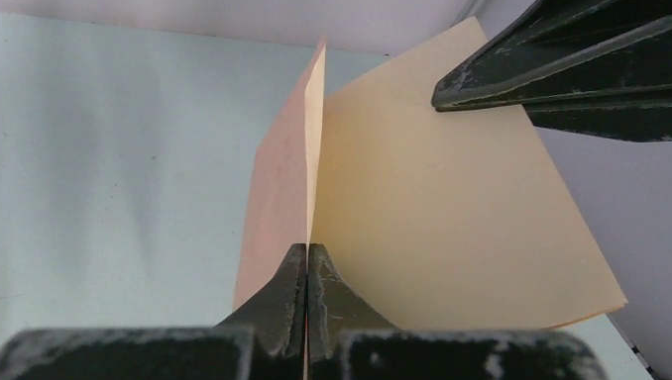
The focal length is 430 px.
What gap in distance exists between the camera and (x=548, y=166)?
0.439ft

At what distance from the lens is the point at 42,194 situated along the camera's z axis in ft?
1.301

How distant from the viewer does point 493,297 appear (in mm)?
122

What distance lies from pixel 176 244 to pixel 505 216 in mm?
365

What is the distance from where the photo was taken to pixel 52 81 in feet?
1.587

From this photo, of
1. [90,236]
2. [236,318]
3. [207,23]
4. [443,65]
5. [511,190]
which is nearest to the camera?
[236,318]

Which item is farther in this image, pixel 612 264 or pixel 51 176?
pixel 612 264

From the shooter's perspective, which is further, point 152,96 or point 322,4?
point 322,4

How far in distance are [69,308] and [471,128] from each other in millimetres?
356

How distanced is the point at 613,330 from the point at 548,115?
0.619 m

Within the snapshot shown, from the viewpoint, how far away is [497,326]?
118 millimetres

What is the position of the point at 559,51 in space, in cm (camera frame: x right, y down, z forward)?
(7.5, -4.6, 14.7)

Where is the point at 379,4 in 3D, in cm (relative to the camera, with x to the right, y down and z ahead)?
(7.6, -33.2, 77.4)

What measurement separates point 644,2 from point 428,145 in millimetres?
76

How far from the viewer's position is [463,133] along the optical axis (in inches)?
6.26

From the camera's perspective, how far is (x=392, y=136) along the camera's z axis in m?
0.178

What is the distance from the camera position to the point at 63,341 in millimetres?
32

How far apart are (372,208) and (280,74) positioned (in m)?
0.557

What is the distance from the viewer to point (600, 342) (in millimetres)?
597

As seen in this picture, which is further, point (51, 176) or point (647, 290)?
point (647, 290)

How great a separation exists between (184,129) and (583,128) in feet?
1.524

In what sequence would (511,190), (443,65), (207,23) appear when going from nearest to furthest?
(511,190) → (443,65) → (207,23)

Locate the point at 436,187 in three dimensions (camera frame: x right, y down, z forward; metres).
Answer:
(0.035, -0.001, 0.151)
